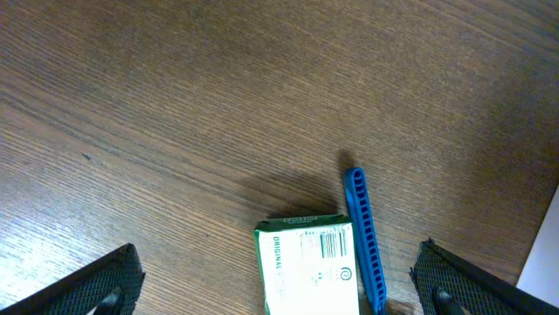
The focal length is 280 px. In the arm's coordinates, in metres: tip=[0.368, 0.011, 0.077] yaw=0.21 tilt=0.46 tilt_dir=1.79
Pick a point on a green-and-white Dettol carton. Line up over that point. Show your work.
Green-and-white Dettol carton: pixel (306, 253)
Where the gripper would land: (279, 210)
Offset right in the image ≈ 0.016 m
Offset up in the image ≈ -0.018 m
Image right, in the arm's axes = (cos(yaw), sin(yaw)) = (cos(0.21), sin(0.21)) = (0.978, 0.208)
Image up, in the arm's axes = (-sin(yaw), cos(yaw)) = (-0.208, 0.978)
Move = offset right × image right + offset up × image up = 0.016 × (0.978, 0.208) + (-0.018) × (-0.208, 0.978) = (0.019, -0.014) m
Goal = tip + move = (0.368, 0.011) + (0.019, -0.014) = (0.387, -0.003) m
Distance to move = √(0.019² + (-0.014)²) = 0.024 m
Lined up before moving (within 0.02 m)? 0.024 ≥ 0.02, so no
